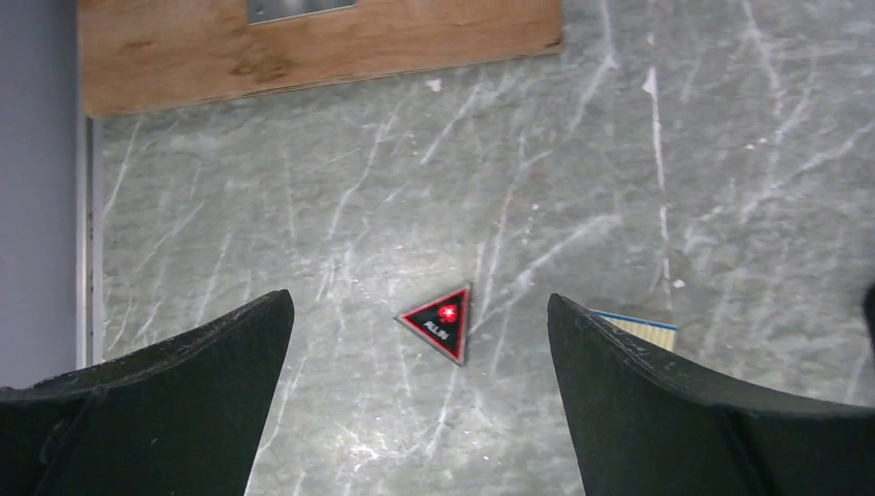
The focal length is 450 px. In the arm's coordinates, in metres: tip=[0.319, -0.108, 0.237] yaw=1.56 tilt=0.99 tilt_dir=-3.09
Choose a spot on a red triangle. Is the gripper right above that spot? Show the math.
Red triangle: at (435, 320)
Where the gripper would land: (454, 298)
Error right in the image ≈ -0.015 m
Error up in the image ≈ -0.019 m
Image right, in the arm's axes = (cos(yaw), sin(yaw)) = (cos(1.56), sin(1.56)) = (0.011, 1.000)
Image up, in the arm's axes = (-sin(yaw), cos(yaw)) = (-1.000, 0.011)
Move = error right * image right + error up * image up = -0.015 * (0.011, 1.000) + (-0.019) * (-1.000, 0.011) = (0.019, -0.015) m
Target = tip + move = (0.319, -0.108) + (0.019, -0.015) = (0.338, -0.123) m
Distance to move = sqrt(0.019^2 + (-0.015)^2) = 0.024 m
Lined up (within 0.02 m)? 0.024 >= 0.02, so no
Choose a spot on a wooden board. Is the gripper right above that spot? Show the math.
Wooden board: at (174, 52)
Where the gripper would land: (454, 298)
Error right in the image ≈ -0.255 m
Error up in the image ≈ 0.220 m
Image right, in the arm's axes = (cos(yaw), sin(yaw)) = (cos(1.56), sin(1.56)) = (0.011, 1.000)
Image up, in the arm's axes = (-sin(yaw), cos(yaw)) = (-1.000, 0.011)
Move = error right * image right + error up * image up = -0.255 * (0.011, 1.000) + 0.220 * (-1.000, 0.011) = (-0.223, -0.253) m
Target = tip + move = (0.319, -0.108) + (-0.223, -0.253) = (0.096, -0.361) m
Distance to move = sqrt((-0.223)^2 + (-0.253)^2) = 0.337 m
Lined up (within 0.02 m)? 0.337 >= 0.02, so no
